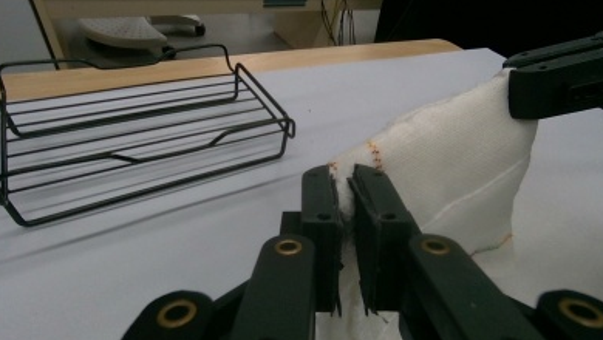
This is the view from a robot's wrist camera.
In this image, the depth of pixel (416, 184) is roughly 126 mm.
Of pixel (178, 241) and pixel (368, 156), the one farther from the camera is pixel (178, 241).
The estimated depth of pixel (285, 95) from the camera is 404 mm.
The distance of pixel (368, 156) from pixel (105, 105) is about 324 mm.
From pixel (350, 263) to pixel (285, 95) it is 329 mm.
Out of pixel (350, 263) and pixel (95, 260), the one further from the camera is pixel (95, 260).
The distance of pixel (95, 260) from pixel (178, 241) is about 51 mm.
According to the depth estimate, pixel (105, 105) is 341 mm from the camera.
